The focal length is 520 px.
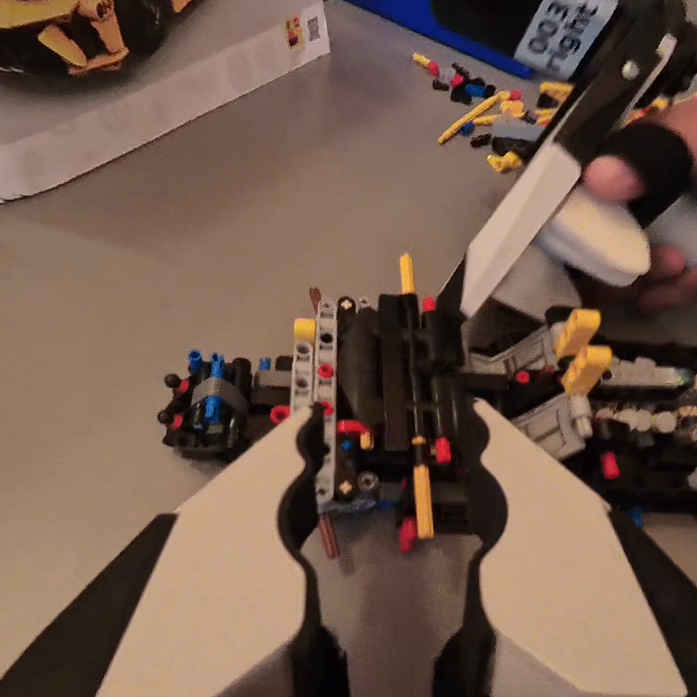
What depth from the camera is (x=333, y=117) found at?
378mm

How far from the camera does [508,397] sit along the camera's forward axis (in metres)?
0.188

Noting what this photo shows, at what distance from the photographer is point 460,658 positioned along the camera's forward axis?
0.500 ft

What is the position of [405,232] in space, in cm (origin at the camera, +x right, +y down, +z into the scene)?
(3.4, -5.9, 30.6)

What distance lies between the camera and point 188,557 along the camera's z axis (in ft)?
0.265

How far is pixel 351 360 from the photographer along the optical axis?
0.619 feet

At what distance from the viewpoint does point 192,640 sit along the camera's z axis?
0.216ft

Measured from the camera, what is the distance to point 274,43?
394 mm

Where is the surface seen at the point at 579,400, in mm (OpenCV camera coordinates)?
(82, 20, 173)

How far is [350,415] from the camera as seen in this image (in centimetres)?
17.9

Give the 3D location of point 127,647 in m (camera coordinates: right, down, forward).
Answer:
(-0.029, 0.041, 0.066)

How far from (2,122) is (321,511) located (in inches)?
9.11

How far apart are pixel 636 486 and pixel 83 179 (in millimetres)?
306

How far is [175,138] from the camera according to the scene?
13.47 inches
